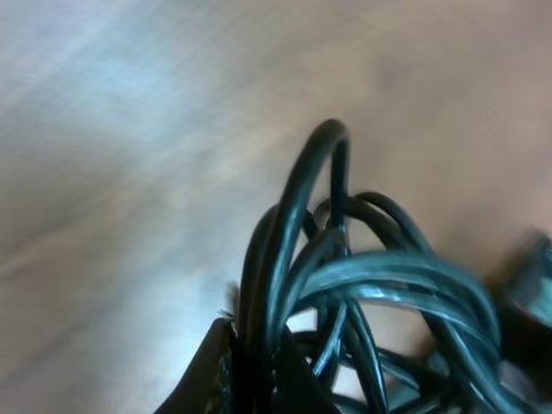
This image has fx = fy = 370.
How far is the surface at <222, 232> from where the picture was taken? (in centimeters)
34.1 centimeters.

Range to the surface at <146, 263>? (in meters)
0.318 meters.

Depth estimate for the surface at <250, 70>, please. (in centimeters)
33.0 centimeters.

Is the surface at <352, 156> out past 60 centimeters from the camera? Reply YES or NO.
NO.

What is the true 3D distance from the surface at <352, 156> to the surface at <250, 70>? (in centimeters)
13.4 centimeters.

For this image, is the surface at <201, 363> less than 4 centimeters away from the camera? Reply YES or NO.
NO.

